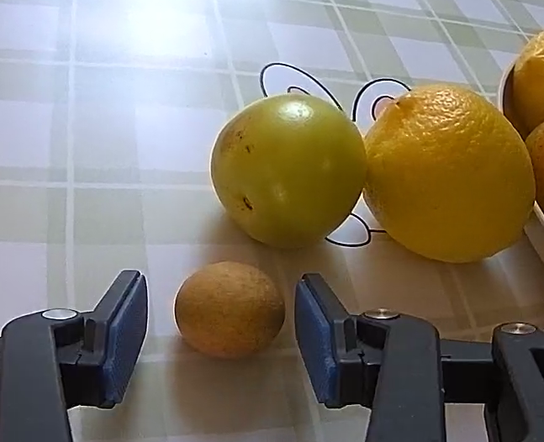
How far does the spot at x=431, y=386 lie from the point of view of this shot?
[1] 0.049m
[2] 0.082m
2

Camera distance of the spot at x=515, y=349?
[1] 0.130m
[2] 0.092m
2

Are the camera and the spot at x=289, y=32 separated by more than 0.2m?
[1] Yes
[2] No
1

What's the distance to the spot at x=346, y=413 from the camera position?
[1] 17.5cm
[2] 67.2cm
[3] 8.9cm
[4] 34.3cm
1

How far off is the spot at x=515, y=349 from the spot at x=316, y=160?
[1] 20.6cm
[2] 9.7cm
2

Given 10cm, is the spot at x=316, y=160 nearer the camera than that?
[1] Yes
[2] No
2

